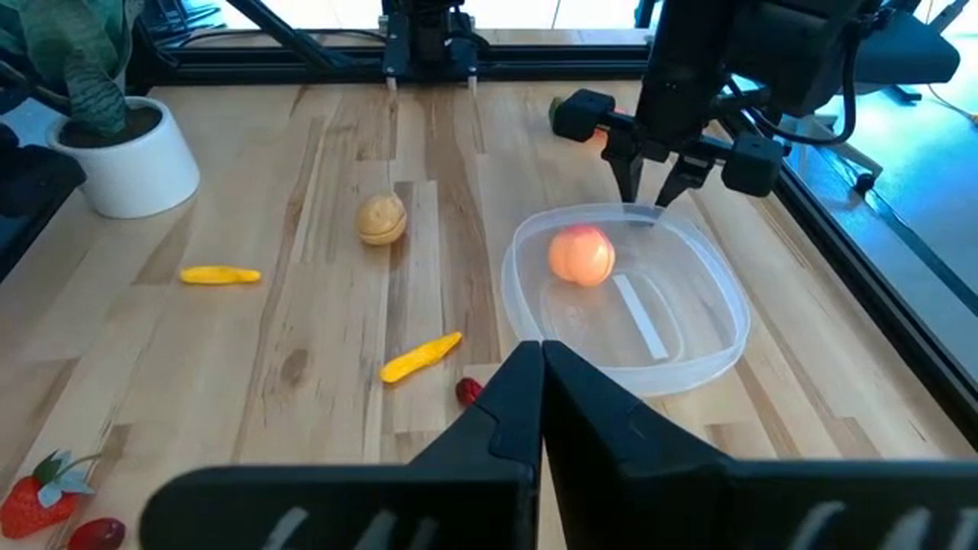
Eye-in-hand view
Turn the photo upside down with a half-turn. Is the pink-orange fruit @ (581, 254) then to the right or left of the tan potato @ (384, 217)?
left
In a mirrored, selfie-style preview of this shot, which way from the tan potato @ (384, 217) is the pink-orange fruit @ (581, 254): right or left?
left
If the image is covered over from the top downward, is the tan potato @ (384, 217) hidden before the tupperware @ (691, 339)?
yes
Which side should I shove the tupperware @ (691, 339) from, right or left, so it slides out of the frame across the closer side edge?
left
